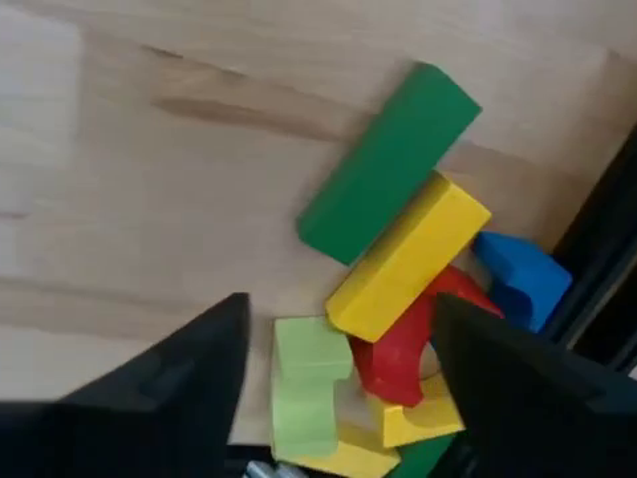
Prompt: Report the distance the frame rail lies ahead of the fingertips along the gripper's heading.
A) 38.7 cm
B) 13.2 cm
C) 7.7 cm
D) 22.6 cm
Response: C

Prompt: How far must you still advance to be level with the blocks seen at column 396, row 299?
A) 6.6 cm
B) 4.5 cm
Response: A

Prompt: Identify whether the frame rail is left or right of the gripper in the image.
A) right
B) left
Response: A

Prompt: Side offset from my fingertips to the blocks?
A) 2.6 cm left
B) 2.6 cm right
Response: B

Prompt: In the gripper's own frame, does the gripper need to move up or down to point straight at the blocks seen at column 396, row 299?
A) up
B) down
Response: B

